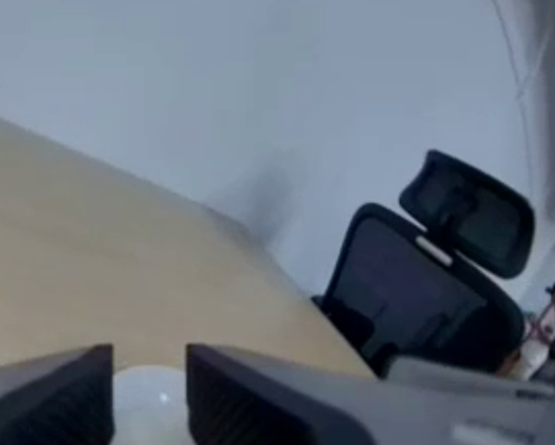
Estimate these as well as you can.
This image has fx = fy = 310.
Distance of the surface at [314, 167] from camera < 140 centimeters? Yes.
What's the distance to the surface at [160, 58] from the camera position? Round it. About 54 centimeters from the camera.
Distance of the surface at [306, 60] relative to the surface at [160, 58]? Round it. It's about 37 centimeters.
